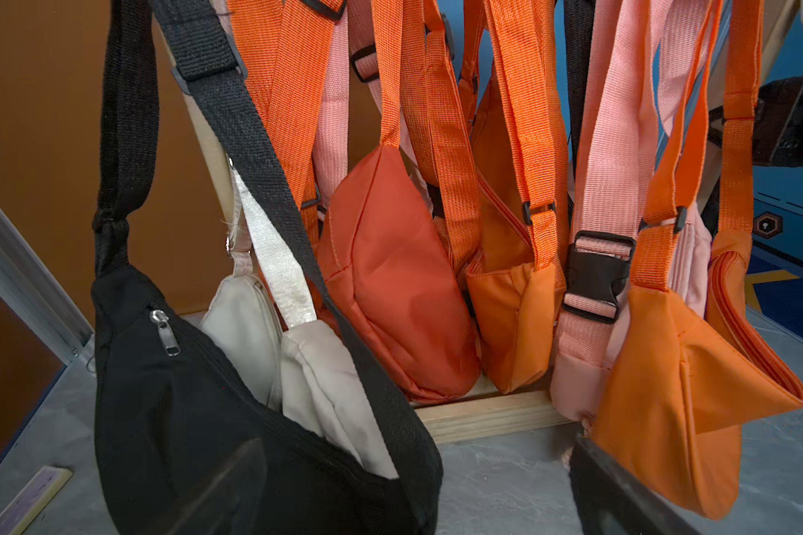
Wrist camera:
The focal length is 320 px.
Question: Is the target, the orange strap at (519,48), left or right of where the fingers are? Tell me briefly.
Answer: Right, that's it.

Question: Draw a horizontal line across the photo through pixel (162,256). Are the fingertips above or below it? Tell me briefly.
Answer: In the photo, the fingertips are below pixel (162,256).

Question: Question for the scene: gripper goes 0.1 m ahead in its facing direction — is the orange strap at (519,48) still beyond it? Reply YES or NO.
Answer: YES.

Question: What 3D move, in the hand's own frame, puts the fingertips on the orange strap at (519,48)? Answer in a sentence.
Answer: It's 0.056 m to the right, 0.116 m up and 0.152 m forward.

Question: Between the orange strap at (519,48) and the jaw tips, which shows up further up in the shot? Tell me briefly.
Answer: The orange strap at (519,48) is further up in the shot.

